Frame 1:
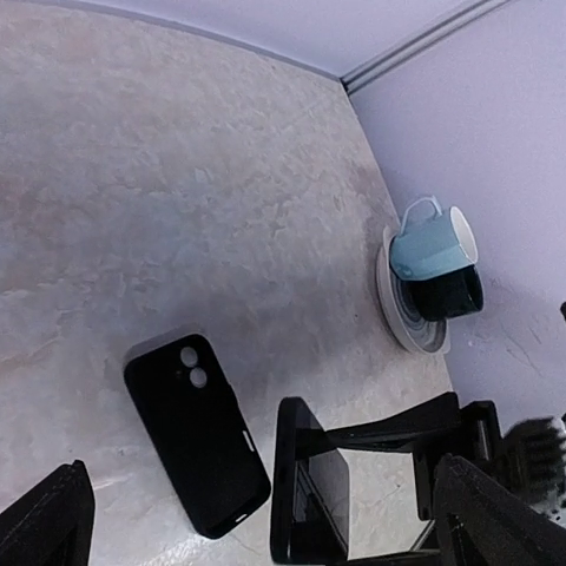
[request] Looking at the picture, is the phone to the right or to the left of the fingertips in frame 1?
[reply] Left
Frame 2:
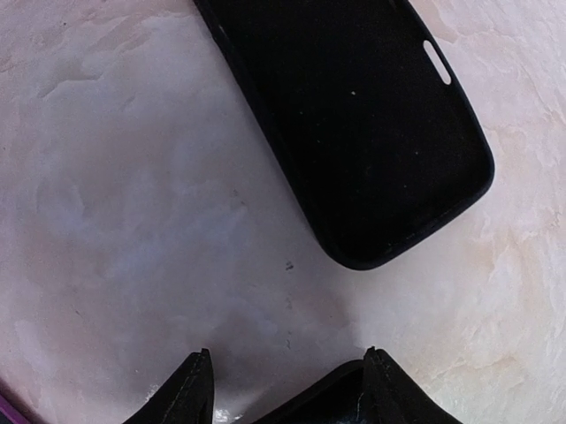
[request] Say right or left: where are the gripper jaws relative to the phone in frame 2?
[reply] Left
